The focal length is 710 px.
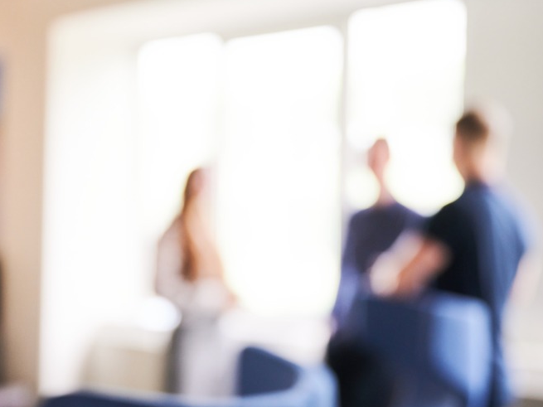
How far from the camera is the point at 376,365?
3140 mm

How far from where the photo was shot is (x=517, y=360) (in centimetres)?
311

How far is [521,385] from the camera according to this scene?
303 centimetres

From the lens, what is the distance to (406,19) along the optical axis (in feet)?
12.2

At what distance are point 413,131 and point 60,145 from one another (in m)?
2.06

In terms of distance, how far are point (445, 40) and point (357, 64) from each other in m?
0.55

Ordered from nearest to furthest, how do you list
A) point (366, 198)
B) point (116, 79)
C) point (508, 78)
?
point (508, 78)
point (366, 198)
point (116, 79)

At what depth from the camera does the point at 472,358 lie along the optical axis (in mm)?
1660

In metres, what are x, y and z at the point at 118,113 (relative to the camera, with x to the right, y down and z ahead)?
(-1.00, -0.59, 4.63)

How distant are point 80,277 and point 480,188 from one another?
9.31 feet

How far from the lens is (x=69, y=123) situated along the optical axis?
4269 mm

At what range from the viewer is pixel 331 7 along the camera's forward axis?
3.95m

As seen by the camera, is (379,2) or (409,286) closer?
(409,286)

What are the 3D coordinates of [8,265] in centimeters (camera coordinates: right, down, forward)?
(-162, 38, 440)

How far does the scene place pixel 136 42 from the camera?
4712mm

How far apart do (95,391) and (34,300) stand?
3366mm

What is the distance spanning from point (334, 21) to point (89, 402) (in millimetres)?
3309

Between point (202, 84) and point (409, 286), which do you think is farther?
point (202, 84)

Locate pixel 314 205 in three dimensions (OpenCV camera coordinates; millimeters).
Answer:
(251, 10, 4093)

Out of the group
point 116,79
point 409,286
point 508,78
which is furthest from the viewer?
point 116,79

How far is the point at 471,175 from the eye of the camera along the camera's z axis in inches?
89.8

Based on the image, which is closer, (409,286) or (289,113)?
(409,286)

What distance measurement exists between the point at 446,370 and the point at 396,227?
5.70 feet
